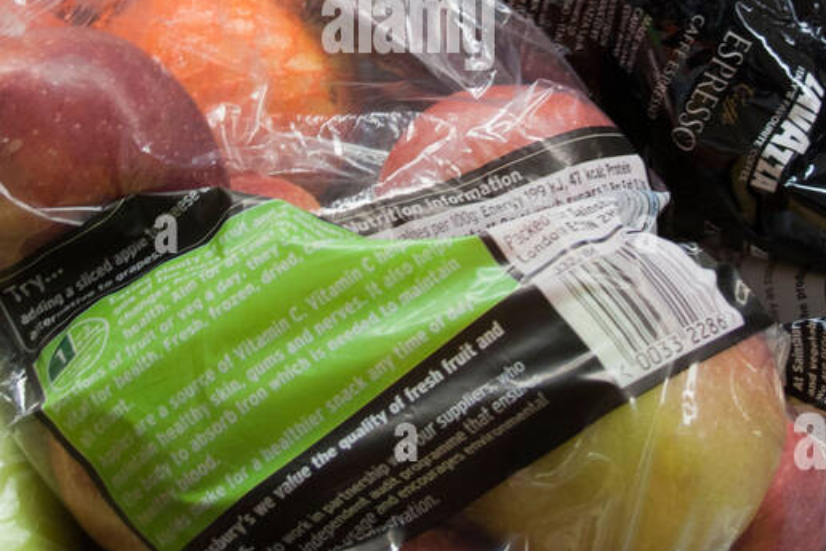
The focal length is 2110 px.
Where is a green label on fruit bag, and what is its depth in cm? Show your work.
Position in the image: (343, 353)
Edge pixels: (29, 406), (717, 285)
Size in the image = √((717 - 29)² + (406 - 285)²) = 699 px
Physical size ≈ 17.7 cm
Depth = focal length × physical size / size in the image = 2110 × 17.7 / 699 = 53.4 cm
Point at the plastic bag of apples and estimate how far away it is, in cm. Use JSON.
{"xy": [341, 297], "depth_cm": 54.3}
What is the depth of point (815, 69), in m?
0.658
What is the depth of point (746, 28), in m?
0.657
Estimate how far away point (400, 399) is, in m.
0.531
